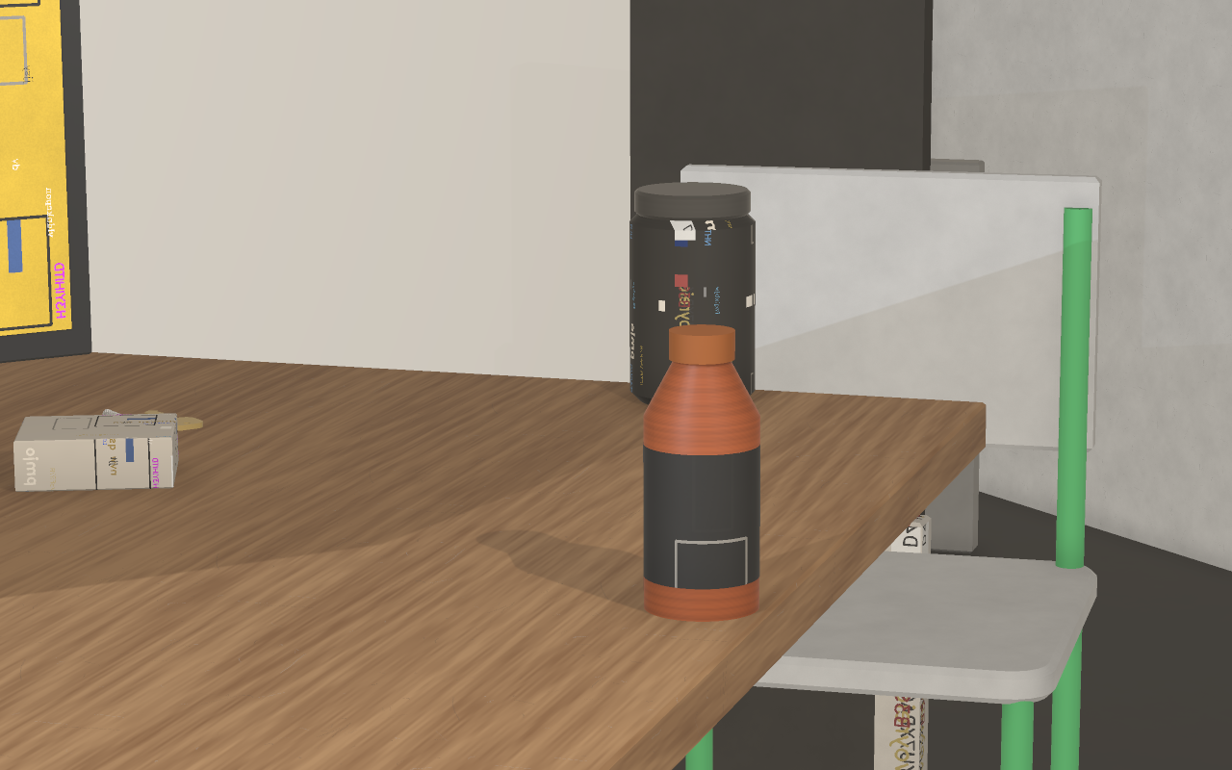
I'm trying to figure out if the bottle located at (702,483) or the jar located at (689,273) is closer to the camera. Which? the bottle
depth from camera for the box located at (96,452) 1.67 m
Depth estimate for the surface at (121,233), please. 4.82 m
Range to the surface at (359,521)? 1.61 m
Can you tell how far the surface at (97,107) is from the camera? 4.77 m
